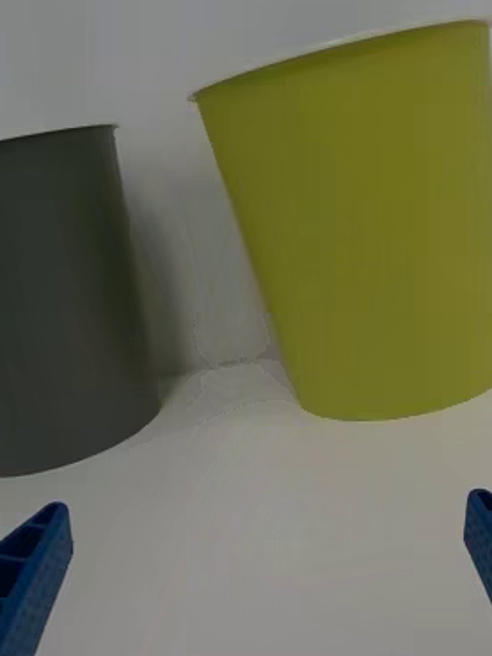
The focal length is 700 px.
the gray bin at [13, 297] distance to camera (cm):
47.4
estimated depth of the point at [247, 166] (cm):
43.5
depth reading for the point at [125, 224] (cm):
54.4
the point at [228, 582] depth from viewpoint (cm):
32.5
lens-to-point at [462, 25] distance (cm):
39.2
